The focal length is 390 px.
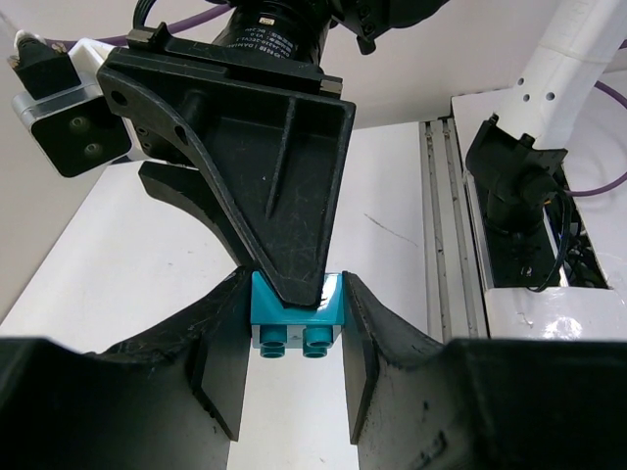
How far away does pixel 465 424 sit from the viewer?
0.038 metres

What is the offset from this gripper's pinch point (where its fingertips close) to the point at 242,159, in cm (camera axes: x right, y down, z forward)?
(-2.2, -4.8, 0.0)

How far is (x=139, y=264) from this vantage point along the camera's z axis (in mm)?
646

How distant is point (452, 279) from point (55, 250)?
28.39 inches

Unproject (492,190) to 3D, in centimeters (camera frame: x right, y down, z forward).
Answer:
(19.7, -5.3, 42.2)

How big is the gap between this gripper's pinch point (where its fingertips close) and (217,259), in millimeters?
477

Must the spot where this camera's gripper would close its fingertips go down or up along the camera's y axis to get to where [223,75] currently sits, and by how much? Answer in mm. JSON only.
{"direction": "up", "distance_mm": 81}

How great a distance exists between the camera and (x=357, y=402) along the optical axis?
0.098m

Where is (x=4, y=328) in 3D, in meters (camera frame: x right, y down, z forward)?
(-0.520, 0.151, 0.639)

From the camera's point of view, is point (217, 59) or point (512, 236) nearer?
point (217, 59)

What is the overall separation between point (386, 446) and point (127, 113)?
0.155 metres

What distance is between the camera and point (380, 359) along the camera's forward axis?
69mm

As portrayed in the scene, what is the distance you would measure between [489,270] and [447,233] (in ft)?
0.284

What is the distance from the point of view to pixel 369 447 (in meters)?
0.080

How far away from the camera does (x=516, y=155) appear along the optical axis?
0.379 m

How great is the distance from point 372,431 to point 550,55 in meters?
0.383

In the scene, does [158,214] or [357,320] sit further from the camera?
[158,214]

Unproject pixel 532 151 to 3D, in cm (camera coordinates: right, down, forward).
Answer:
(21.1, -8.4, 36.8)

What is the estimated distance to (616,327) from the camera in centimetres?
38.9

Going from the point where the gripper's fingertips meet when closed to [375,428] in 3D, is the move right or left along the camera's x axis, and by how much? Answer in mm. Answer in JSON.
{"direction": "right", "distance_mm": 18}

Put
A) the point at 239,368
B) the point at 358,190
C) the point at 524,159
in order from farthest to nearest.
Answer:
the point at 358,190 → the point at 524,159 → the point at 239,368

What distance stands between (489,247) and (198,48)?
1.400ft

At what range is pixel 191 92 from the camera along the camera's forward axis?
0.495 ft

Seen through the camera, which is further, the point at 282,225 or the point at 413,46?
the point at 413,46

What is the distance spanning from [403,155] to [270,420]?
0.447 m

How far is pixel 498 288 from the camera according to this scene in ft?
1.460

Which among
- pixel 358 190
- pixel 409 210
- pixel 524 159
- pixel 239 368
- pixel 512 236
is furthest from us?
pixel 358 190
